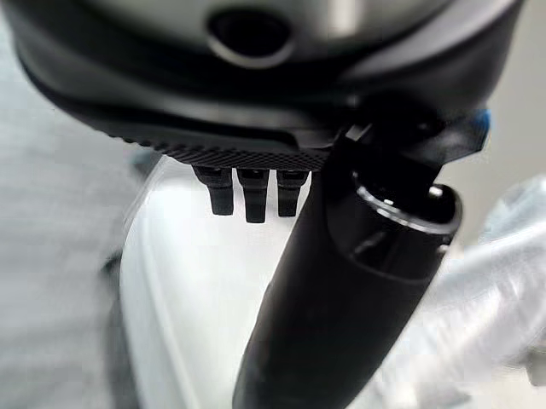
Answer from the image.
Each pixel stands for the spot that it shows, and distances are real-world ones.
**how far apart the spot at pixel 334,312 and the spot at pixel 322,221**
2.6 cm

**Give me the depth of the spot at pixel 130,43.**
4.6 cm

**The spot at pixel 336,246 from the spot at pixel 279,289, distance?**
2.9 cm

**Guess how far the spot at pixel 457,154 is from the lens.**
5.8 cm

